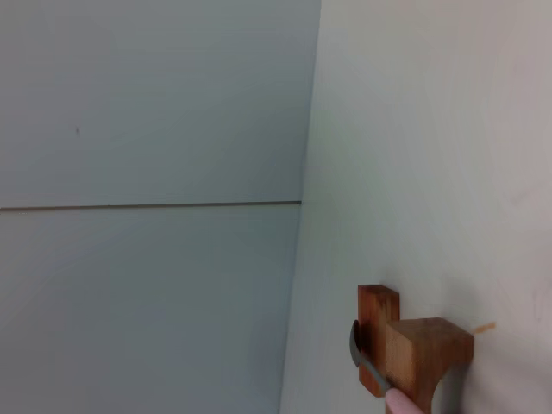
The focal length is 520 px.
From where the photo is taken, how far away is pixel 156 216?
53.3 cm

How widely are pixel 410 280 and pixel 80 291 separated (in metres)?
0.38

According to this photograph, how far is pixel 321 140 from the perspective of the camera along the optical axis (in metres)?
0.48

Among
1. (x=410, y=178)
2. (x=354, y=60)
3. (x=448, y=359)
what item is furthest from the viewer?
(x=354, y=60)

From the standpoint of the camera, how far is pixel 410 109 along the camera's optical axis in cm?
29.6

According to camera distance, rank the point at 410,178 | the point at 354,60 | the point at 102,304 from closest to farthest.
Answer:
the point at 410,178 → the point at 354,60 → the point at 102,304

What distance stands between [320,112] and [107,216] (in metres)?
0.23

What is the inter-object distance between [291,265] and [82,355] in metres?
0.25

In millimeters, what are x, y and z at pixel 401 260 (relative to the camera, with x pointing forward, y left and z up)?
(310, -71, -31)

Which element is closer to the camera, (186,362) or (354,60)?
(354,60)

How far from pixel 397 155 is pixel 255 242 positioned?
28.2 cm

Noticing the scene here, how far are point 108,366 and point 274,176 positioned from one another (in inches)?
11.35

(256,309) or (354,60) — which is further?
(256,309)

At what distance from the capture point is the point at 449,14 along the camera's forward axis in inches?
9.97

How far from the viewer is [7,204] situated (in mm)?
496

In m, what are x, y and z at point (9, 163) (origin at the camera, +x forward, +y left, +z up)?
(0.483, 0.250, 0.041)

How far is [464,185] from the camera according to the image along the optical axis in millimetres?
241

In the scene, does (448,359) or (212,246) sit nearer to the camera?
(448,359)

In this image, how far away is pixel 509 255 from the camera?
0.686 feet

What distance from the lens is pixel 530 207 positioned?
0.20 m

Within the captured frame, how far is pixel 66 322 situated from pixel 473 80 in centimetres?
48.6

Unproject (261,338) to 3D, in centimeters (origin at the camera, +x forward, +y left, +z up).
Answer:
(62.5, 2.4, -15.6)

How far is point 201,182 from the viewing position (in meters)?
0.53
